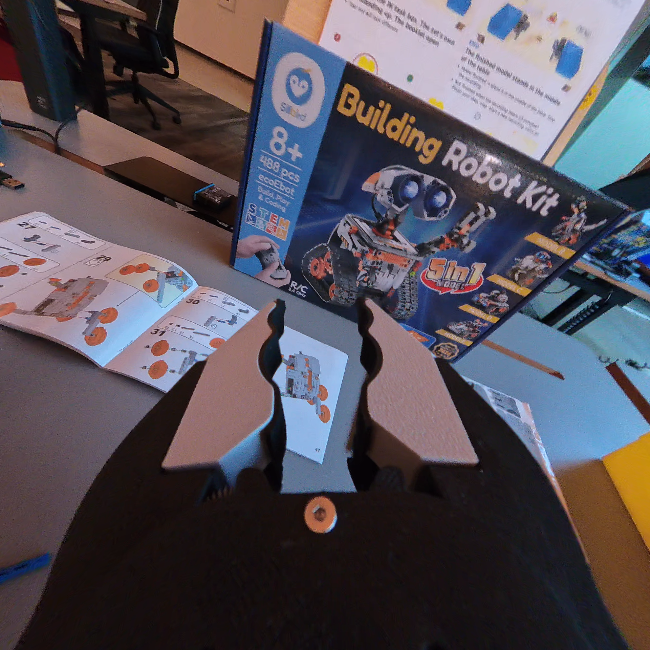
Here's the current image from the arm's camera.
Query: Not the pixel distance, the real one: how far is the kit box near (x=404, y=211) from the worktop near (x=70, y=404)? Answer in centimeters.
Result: 30.4
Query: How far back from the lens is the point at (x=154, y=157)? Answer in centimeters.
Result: 47.2
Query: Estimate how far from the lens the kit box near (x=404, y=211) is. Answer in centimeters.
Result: 25.6
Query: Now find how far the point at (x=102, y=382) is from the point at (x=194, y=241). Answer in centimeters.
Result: 21.3
